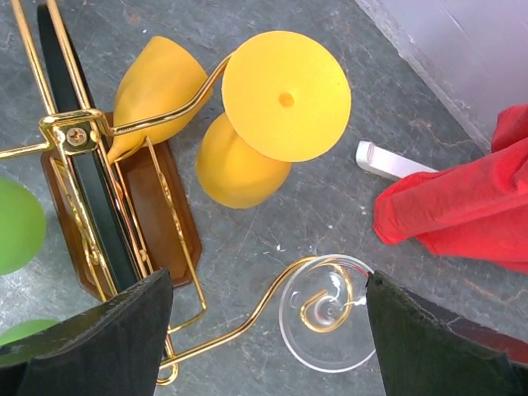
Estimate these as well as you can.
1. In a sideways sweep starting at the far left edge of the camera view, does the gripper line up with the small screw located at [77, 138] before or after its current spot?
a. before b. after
a
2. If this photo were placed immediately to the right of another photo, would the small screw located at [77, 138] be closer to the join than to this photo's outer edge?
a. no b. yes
b
